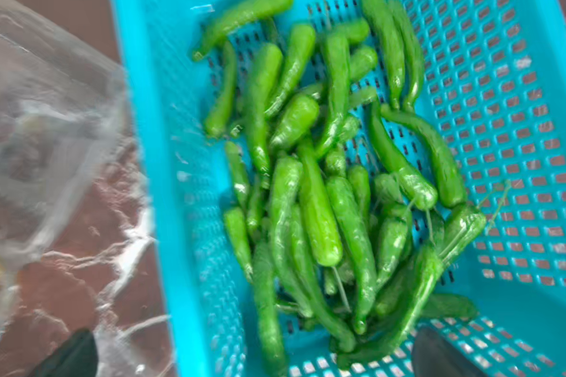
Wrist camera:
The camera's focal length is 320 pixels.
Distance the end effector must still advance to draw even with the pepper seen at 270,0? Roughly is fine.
Roughly 10 in.

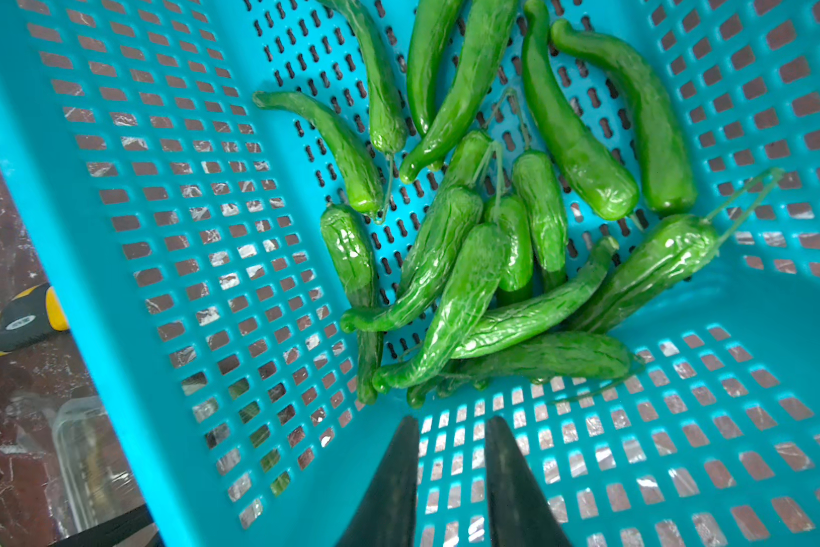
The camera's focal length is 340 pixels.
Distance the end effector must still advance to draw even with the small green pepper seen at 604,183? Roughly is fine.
Roughly 3 in.

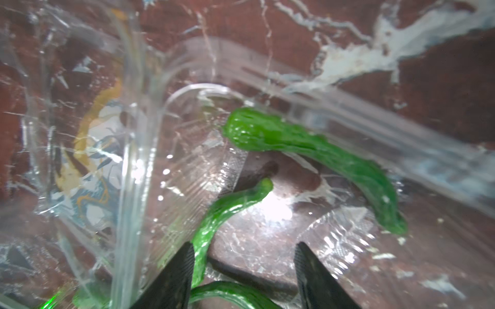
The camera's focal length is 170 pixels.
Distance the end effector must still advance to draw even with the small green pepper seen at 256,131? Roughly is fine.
Roughly 1 in.

